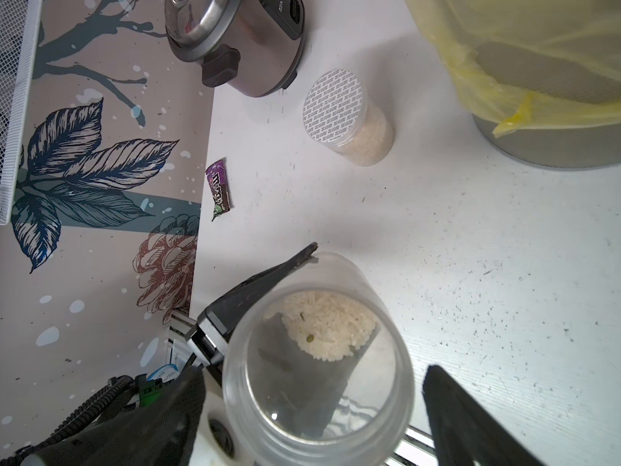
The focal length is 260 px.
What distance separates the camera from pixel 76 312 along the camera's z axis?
540 mm

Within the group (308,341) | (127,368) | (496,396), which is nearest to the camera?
(308,341)

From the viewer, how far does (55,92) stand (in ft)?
1.587

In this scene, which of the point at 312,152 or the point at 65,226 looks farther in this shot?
the point at 65,226

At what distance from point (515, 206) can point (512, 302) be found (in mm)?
106

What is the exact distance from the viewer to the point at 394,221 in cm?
38.5

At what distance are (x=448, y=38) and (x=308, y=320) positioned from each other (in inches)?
7.44

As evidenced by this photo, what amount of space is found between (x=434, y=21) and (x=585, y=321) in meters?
0.314

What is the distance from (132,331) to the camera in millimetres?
629

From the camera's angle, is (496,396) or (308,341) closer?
(308,341)

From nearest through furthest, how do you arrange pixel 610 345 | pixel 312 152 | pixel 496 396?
pixel 610 345 < pixel 496 396 < pixel 312 152

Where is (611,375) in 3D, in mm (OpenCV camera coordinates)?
(298, 132, 256)

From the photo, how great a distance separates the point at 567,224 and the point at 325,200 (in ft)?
1.018

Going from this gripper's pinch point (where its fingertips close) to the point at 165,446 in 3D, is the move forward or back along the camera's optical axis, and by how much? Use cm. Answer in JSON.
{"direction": "back", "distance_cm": 1.9}

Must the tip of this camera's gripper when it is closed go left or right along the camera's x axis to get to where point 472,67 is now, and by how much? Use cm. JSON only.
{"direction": "right", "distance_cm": 10.6}

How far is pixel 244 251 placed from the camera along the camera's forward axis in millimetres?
560

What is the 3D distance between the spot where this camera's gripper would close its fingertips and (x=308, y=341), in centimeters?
7.3

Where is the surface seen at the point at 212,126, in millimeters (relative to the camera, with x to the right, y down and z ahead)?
(-245, -250, 654)

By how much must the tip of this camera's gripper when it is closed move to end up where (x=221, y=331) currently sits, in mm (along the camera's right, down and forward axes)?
(-59, 9, 73)

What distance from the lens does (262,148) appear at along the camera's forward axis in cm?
55.0

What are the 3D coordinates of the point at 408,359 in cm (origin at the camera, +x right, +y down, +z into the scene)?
(3.4, 4.0, 9.0)

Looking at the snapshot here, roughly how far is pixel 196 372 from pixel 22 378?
65.9 centimetres

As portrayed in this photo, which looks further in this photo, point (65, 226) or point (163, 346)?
point (163, 346)

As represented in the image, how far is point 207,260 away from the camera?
62.9cm

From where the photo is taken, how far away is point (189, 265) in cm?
72.6

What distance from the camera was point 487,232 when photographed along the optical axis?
32.0 centimetres
